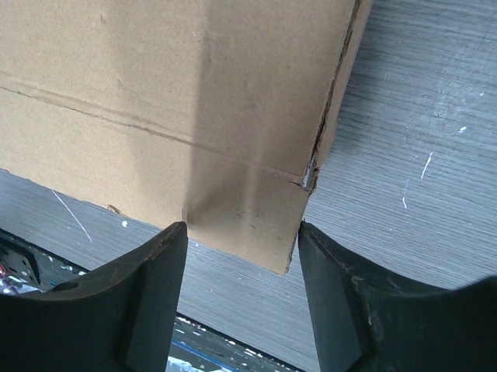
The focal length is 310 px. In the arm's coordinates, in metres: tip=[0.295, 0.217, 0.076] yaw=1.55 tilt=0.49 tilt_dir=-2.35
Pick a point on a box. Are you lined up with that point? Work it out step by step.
Box: pixel (195, 116)
Where the gripper would land: (239, 225)
Offset right in the picture ≈ -0.018 m
Offset up in the picture ≈ 0.054 m
Picture right, in the arm's axes = (cos(yaw), sin(yaw)) = (cos(1.55), sin(1.55)) = (0.021, 1.000)
Picture up, in the arm's axes = (-sin(yaw), cos(yaw)) = (-1.000, 0.021)
Move = offset right * picture right + offset up * picture up = -0.018 * (0.021, 1.000) + 0.054 * (-1.000, 0.021) = (-0.054, -0.017) m
Goal = tip + move = (0.295, 0.217) + (-0.054, -0.017) = (0.241, 0.200) m
Length of the move = sqrt((-0.054)^2 + (-0.017)^2) = 0.057 m
Lined up (within 0.02 m)? 0.057 >= 0.02, so no
